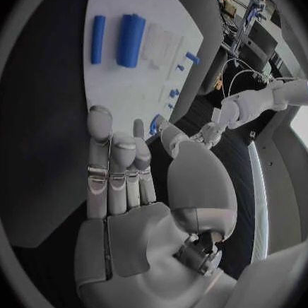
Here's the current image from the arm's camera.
How far is it from the spot at (177, 110) over to the spot at (201, 78)? Use m. ~0.278 m.
Camera distance of the spot at (133, 48)? Use m. ~0.097 m.
What's the camera's distance to the spot at (177, 110)? Use m. ~0.534 m.
Measure the straight-line distance from the spot at (96, 89) to the spot at (81, 191). Use m. ~0.264 m.
Any idea how far the spot at (131, 75) is from the spot at (133, 48)? Use m. ~0.062 m.
Can you see whether the spot at (201, 78) or the spot at (81, 191) is farther from the camera? The spot at (201, 78).
